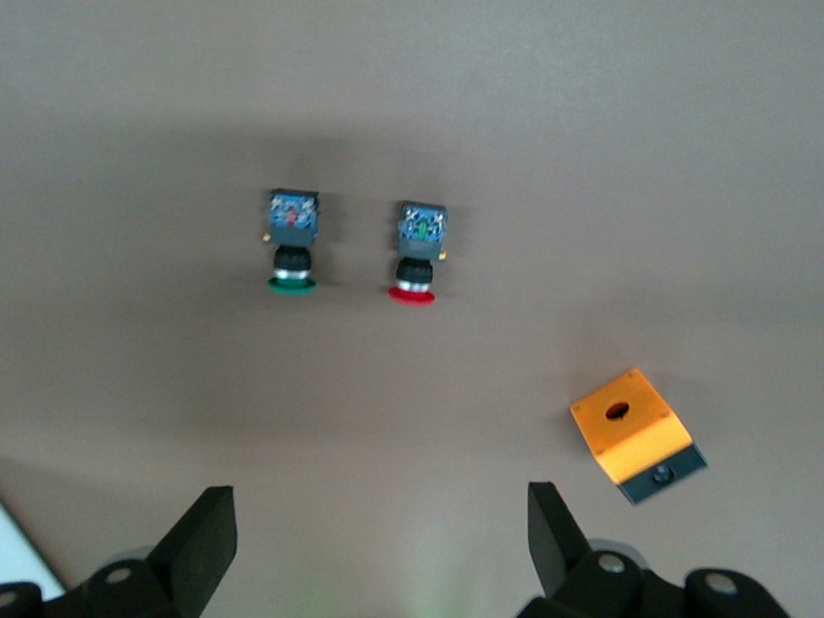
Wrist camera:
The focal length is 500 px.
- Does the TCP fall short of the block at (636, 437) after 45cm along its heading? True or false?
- false
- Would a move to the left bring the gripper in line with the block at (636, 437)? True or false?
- false
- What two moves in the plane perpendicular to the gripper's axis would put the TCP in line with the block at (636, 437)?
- right: 18.8cm; down: 6.6cm
